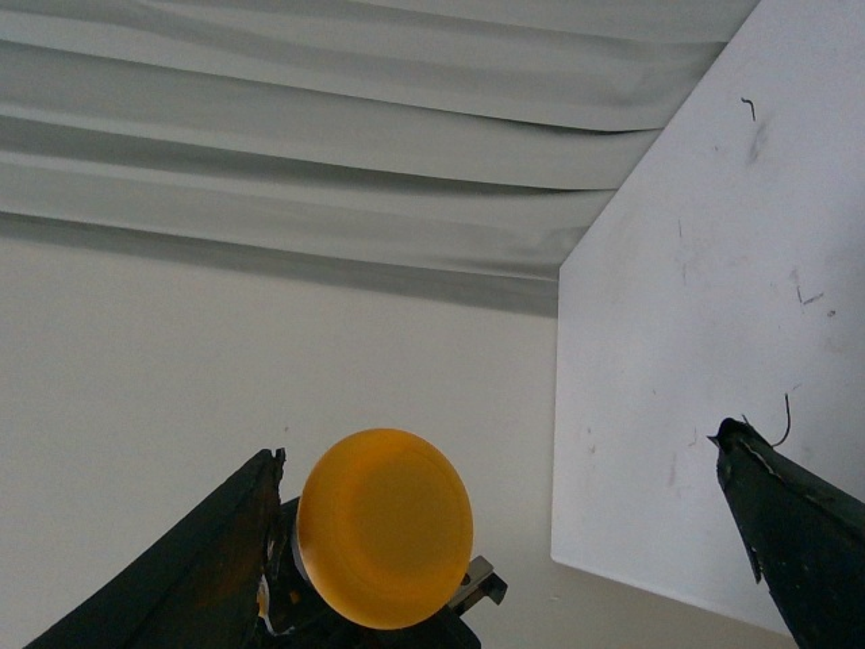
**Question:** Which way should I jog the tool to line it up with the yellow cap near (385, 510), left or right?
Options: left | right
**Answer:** left

